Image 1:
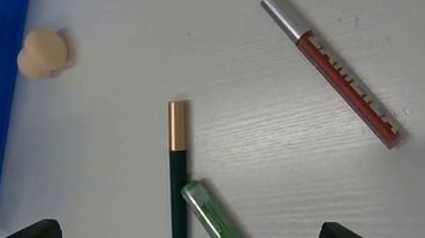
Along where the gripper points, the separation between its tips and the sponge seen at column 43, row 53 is twenty-seven centimetres.
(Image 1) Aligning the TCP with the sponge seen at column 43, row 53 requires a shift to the left.
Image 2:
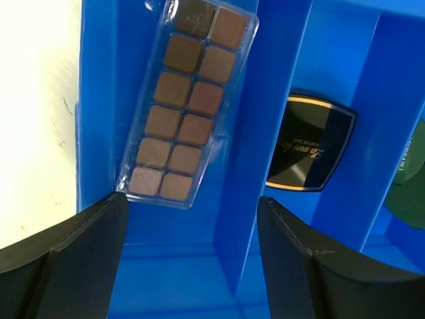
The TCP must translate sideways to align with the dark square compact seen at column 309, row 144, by seven centimetres to the right.
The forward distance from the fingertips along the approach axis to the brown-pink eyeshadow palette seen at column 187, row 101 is eight centimetres.
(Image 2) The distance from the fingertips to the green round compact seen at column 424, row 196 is twenty-one centimetres.
